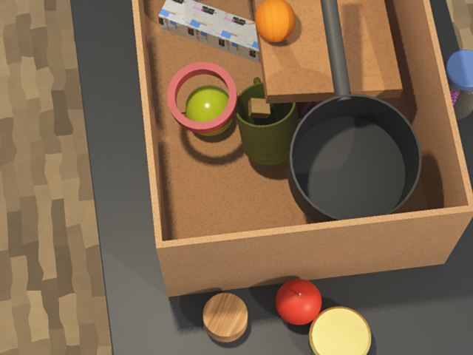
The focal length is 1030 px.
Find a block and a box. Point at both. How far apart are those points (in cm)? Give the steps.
Block: at (259, 108), depth ~ 146.8 cm
Box: at (211, 27), depth ~ 158.9 cm
Difference in the image plane ~ 15.0 cm
Depth difference = 158.9 - 146.8 = 12.1 cm
Distance = sqrt(difference in the image plane**2 + depth difference**2) = sqrt(15.0**2 + 12.1**2) = 19.3 cm
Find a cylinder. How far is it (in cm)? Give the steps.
Position in the image: (225, 317)
Edge pixels: (225, 293), (225, 342)
Size in the image = 342 - 293 = 49 px
Real size ~ 6.7 cm
Distance = focal length * real size / size in the image = 1030 * 6.7 / 49 = 140.8 cm
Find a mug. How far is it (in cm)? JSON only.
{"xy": [266, 137], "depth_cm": 143.5}
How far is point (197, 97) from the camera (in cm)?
150.5
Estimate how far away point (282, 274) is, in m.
1.43
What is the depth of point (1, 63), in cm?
239.2
